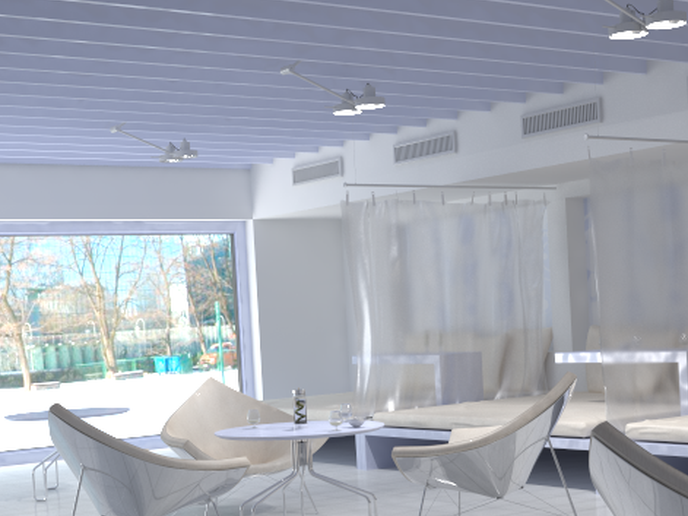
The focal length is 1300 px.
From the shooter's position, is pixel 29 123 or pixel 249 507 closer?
pixel 249 507

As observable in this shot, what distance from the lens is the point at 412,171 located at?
394 inches

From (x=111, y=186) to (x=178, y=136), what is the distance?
145cm

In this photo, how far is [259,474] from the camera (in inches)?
271

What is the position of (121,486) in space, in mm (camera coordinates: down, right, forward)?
(976, -953, 5470)

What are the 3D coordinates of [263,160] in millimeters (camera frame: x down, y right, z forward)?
(-856, -711, 11508)

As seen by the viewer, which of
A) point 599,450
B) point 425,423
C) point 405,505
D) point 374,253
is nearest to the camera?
point 599,450

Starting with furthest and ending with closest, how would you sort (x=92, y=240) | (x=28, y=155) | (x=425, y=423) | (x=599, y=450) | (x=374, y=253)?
(x=92, y=240), (x=28, y=155), (x=374, y=253), (x=425, y=423), (x=599, y=450)

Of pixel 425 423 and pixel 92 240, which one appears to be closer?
pixel 425 423

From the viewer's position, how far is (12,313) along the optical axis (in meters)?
12.3

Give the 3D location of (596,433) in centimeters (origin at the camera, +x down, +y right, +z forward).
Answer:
(44, 63, 322)

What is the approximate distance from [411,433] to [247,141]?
9.61 ft

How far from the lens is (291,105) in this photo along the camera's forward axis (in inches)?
343

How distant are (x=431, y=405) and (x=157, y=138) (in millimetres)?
2837

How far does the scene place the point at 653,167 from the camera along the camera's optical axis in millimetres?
7542

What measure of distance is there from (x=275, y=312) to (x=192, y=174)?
1.48 metres

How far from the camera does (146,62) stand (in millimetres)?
6909

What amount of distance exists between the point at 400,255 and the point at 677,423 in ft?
9.15

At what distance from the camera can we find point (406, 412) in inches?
339

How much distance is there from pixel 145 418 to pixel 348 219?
192 inches

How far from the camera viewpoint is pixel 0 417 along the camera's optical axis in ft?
39.7

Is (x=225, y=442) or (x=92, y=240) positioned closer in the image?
(x=225, y=442)

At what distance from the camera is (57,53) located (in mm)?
6609
